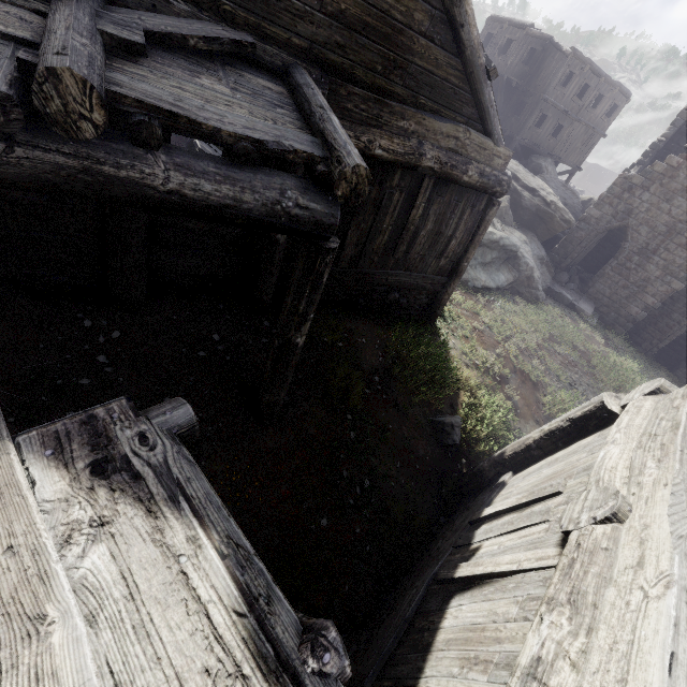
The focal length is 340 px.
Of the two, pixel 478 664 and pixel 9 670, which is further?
pixel 478 664

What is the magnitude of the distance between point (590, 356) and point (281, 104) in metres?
15.6

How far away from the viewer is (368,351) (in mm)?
7512

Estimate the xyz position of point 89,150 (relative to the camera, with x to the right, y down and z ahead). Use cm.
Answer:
(-190, -144, 257)

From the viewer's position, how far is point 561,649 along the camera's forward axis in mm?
1786

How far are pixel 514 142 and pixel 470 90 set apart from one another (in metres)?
26.9

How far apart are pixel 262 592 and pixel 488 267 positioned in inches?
623

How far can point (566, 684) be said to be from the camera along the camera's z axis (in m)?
1.63

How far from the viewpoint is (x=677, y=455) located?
2691mm

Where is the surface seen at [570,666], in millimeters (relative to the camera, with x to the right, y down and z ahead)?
(1124, 1598, 1701)

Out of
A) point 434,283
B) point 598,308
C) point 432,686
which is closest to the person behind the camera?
point 432,686

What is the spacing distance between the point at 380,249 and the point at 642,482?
554cm

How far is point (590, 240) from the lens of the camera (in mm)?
19578

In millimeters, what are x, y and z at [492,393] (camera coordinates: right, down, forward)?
(3922, 1317, 9062)

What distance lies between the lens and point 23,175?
247 cm

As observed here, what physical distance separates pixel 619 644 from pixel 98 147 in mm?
4436

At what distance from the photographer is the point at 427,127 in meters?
5.68

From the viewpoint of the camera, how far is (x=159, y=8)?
3.65m

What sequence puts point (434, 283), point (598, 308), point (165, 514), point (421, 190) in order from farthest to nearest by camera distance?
point (598, 308), point (434, 283), point (421, 190), point (165, 514)

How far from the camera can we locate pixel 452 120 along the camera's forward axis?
5852mm

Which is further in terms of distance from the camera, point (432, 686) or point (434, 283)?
point (434, 283)

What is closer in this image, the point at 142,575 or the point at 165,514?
the point at 142,575

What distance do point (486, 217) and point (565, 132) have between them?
29.4 metres
